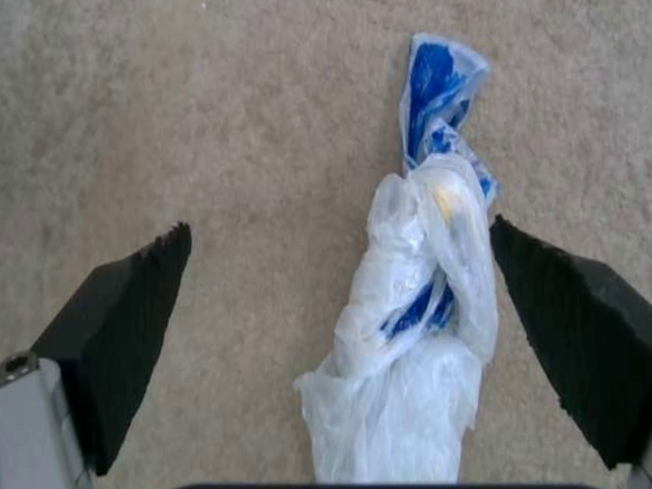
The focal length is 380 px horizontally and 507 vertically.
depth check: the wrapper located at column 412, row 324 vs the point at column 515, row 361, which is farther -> point at column 515, row 361
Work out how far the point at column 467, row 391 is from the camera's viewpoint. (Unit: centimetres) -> 16.8
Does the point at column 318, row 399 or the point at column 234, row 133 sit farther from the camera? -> point at column 234, row 133
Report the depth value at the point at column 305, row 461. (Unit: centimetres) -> 19.6
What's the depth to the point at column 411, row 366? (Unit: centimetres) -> 16.5
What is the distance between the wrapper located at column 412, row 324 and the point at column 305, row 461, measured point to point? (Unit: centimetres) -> 8.1
